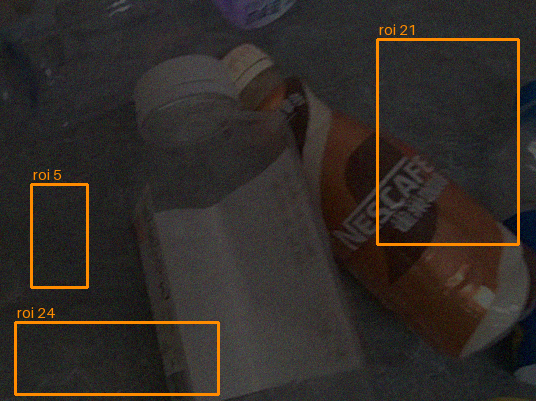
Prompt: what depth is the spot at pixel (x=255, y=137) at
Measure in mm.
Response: approx. 206 mm

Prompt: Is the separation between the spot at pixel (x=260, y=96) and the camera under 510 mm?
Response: yes

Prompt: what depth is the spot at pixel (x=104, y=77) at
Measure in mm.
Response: approx. 207 mm

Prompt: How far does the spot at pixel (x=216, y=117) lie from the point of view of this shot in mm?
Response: approx. 204 mm

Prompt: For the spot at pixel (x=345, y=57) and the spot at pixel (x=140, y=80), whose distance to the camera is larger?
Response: the spot at pixel (x=345, y=57)

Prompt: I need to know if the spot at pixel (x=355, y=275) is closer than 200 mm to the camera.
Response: no

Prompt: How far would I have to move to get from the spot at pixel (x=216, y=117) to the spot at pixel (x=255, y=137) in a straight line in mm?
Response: approx. 16 mm

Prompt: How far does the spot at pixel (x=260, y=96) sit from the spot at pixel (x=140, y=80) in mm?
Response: approx. 62 mm

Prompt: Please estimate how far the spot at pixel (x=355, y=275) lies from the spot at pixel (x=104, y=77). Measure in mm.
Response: approx. 134 mm

